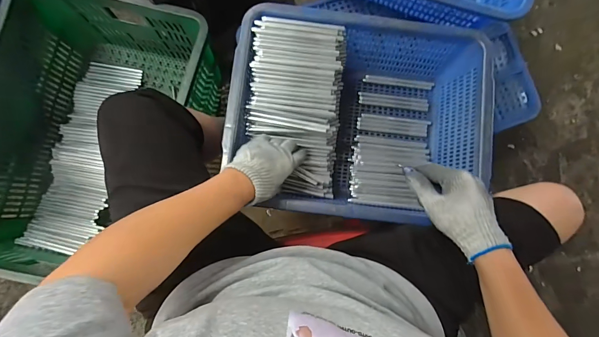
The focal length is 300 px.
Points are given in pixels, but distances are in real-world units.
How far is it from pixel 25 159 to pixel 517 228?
3.528 feet

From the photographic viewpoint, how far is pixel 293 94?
549mm

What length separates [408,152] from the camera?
61.2cm

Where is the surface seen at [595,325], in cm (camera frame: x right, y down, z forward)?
(84.1, 44.5, 83.8)

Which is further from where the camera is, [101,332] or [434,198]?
[434,198]

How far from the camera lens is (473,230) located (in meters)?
0.335

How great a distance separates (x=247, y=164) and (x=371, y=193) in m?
0.240

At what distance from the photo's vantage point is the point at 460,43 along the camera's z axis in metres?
0.563

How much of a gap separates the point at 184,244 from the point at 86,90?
2.496 ft

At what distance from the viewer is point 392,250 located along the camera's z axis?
459 millimetres

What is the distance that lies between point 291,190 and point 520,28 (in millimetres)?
971

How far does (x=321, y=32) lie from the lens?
0.545 meters

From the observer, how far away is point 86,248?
0.268m

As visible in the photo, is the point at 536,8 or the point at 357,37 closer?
the point at 357,37

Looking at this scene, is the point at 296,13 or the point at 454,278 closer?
the point at 454,278

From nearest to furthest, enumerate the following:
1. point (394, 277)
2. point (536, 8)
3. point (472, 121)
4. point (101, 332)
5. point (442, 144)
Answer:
point (101, 332) → point (394, 277) → point (472, 121) → point (442, 144) → point (536, 8)

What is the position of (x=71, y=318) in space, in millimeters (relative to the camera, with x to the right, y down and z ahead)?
(-154, 102, 207)

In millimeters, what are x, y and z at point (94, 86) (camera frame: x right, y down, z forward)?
(-577, -230, 877)

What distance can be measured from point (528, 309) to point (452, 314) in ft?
0.387

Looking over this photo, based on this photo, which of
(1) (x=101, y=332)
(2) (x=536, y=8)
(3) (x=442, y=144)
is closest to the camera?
(1) (x=101, y=332)

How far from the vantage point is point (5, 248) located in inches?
29.87

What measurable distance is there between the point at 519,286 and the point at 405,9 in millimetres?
560

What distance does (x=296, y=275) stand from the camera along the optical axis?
347 millimetres
